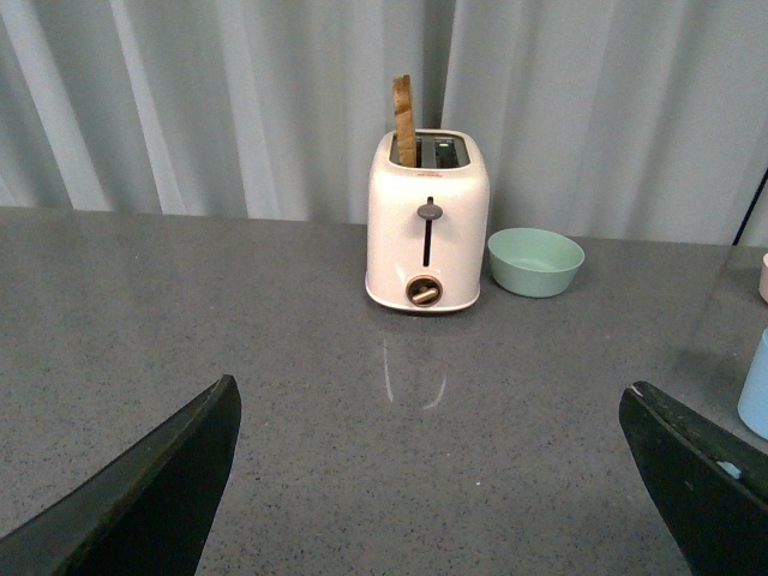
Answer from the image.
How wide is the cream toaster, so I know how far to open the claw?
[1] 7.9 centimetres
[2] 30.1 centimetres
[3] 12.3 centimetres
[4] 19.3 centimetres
[3] 12.3 centimetres

